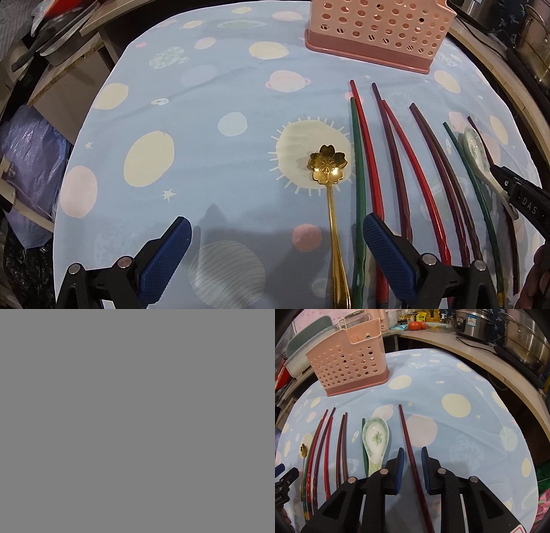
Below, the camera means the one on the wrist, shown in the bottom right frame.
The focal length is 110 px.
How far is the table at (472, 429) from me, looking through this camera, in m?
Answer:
0.141 m.
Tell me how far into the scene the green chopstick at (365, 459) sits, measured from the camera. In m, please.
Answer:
0.125 m.
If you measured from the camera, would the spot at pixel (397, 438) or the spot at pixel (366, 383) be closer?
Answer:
The spot at pixel (397, 438).
